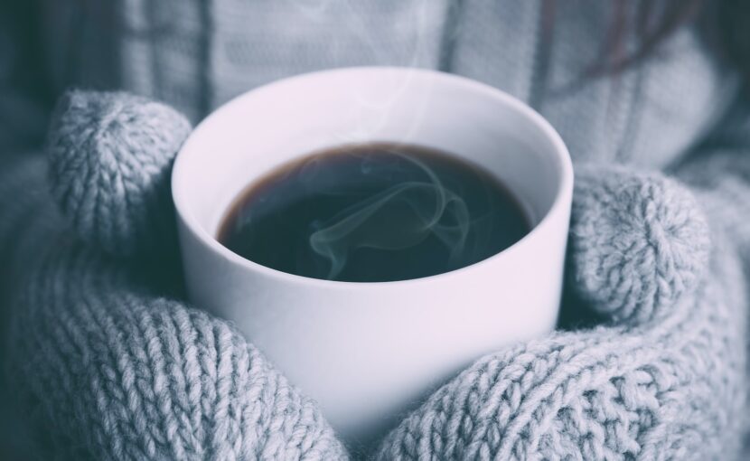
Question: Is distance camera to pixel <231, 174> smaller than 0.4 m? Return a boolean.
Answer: True

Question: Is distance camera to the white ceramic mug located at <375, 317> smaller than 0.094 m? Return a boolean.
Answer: False

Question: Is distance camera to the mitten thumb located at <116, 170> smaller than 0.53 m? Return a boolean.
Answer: True

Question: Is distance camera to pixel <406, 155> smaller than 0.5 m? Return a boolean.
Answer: True

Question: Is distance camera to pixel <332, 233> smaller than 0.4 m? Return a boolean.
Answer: True

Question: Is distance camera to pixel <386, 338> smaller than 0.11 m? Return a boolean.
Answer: False

